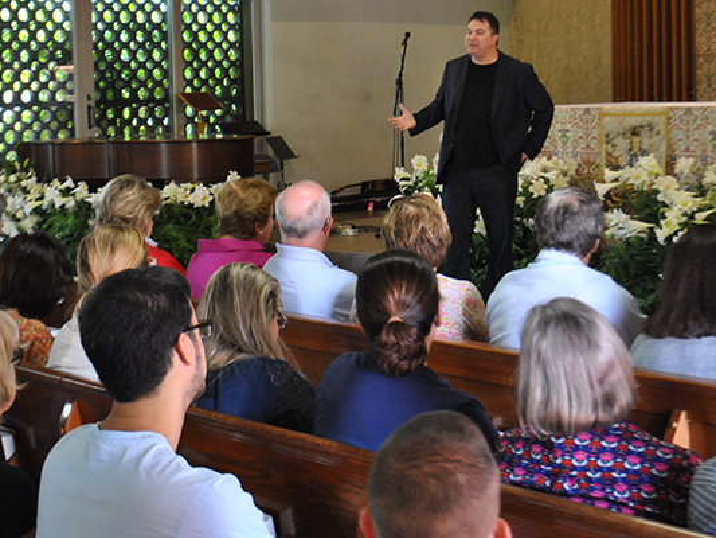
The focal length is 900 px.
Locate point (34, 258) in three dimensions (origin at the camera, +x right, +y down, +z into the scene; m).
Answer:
(-0.99, -0.03, 2.69)

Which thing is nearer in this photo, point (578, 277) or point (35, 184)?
point (578, 277)

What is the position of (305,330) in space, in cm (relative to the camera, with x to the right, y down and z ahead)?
(-15, 18, 262)

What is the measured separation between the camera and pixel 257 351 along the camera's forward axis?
6.58ft

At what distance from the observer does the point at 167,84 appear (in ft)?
29.2

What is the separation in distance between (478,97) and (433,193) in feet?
2.06

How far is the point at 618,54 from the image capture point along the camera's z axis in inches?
367

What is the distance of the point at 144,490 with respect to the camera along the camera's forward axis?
1.26 m

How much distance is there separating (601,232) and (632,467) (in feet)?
4.12

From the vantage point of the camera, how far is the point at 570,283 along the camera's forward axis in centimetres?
257

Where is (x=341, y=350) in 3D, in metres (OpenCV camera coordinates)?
(-0.05, 0.23, 2.54)

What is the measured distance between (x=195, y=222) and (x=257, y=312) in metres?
2.83

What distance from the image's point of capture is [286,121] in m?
9.43

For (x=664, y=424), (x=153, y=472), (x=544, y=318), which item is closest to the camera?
(x=153, y=472)

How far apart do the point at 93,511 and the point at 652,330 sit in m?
1.46

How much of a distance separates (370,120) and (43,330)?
781cm

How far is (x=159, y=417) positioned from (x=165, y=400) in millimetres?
29

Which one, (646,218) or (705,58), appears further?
(705,58)

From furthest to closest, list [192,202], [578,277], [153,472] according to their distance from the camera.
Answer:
[192,202] → [578,277] → [153,472]

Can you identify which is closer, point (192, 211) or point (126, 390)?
point (126, 390)

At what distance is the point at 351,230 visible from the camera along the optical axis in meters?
6.90

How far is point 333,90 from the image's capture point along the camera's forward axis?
978 cm

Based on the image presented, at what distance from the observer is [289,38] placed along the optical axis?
937 cm
